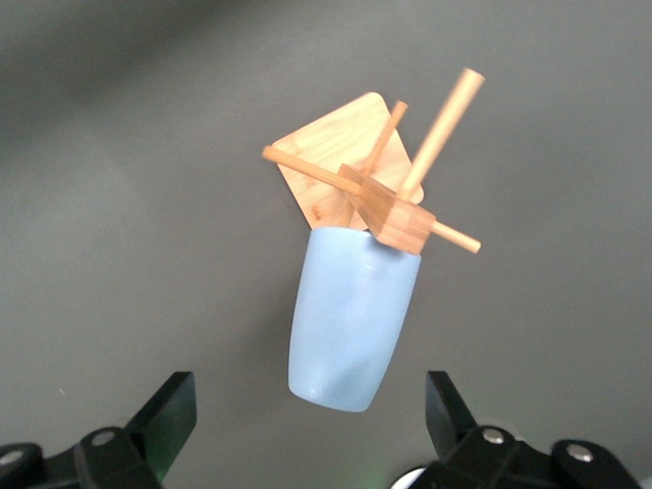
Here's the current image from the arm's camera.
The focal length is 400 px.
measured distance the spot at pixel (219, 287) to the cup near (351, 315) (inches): 14.8
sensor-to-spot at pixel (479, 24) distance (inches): 20.0
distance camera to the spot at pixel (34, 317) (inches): 22.6
